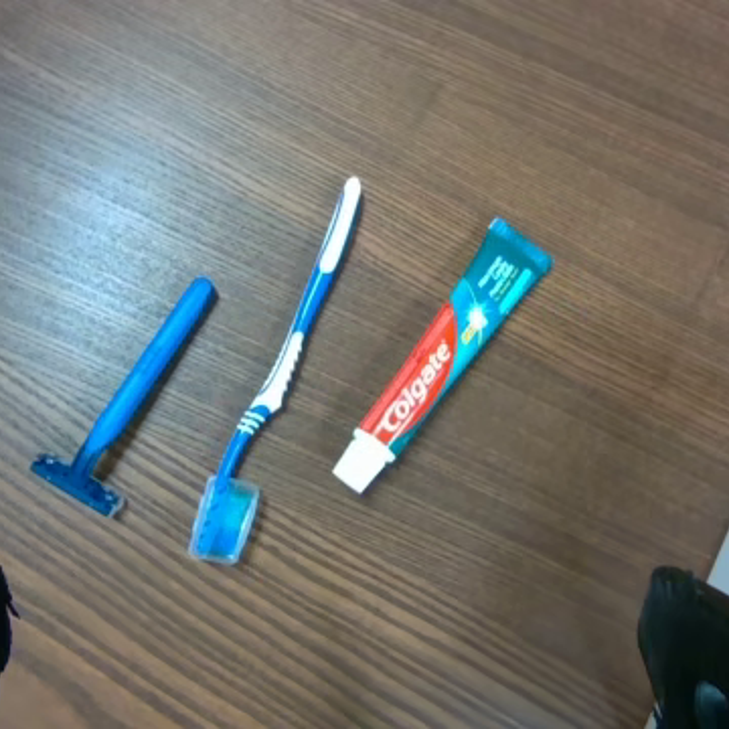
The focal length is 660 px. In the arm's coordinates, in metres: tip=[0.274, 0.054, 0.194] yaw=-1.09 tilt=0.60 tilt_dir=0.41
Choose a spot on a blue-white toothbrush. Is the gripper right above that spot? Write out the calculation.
Blue-white toothbrush: at (231, 497)
Where the gripper would land: (304, 504)
Error right in the picture ≈ -0.033 m
Error up in the picture ≈ 0.005 m
Picture right, in the arm's axes = (cos(yaw), sin(yaw)) = (cos(-1.09), sin(-1.09)) = (0.462, -0.887)
Picture up, in the arm's axes = (-sin(yaw), cos(yaw)) = (0.887, 0.462)
Move = error right * picture right + error up * picture up = -0.033 * (0.462, -0.887) + 0.005 * (0.887, 0.462) = (-0.011, 0.032) m
Target = tip + move = (0.274, 0.054) + (-0.011, 0.032) = (0.263, 0.086) m
Length of the move = sqrt((-0.011)^2 + 0.032^2) = 0.034 m
Lined up (within 0.02 m)? 0.034 >= 0.02, so no
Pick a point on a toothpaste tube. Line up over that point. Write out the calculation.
Toothpaste tube: at (511, 264)
Where the gripper would land: (304, 504)
Error right in the picture ≈ 0.096 m
Error up in the picture ≈ 0.112 m
Picture right, in the arm's axes = (cos(yaw), sin(yaw)) = (cos(-1.09), sin(-1.09)) = (0.462, -0.887)
Picture up, in the arm's axes = (-sin(yaw), cos(yaw)) = (0.887, 0.462)
Move = error right * picture right + error up * picture up = 0.096 * (0.462, -0.887) + 0.112 * (0.887, 0.462) = (0.144, -0.033) m
Target = tip + move = (0.274, 0.054) + (0.144, -0.033) = (0.418, 0.021) m
Length of the move = sqrt(0.144^2 + (-0.033)^2) = 0.148 m
Lined up before moving (within 0.02 m)? 0.148 >= 0.02, so no
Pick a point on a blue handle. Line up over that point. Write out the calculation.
Blue handle: at (199, 294)
Where the gripper would land: (304, 504)
Error right in the picture ≈ -0.049 m
Error up in the picture ≈ 0.094 m
Picture right, in the arm's axes = (cos(yaw), sin(yaw)) = (cos(-1.09), sin(-1.09)) = (0.462, -0.887)
Picture up, in the arm's axes = (-sin(yaw), cos(yaw)) = (0.887, 0.462)
Move = error right * picture right + error up * picture up = -0.049 * (0.462, -0.887) + 0.094 * (0.887, 0.462) = (0.061, 0.087) m
Target = tip + move = (0.274, 0.054) + (0.061, 0.087) = (0.335, 0.141) m
Length of the move = sqrt(0.061^2 + 0.087^2) = 0.106 m
Lined up before moving (within 0.02 m)? 0.106 >= 0.02, so no
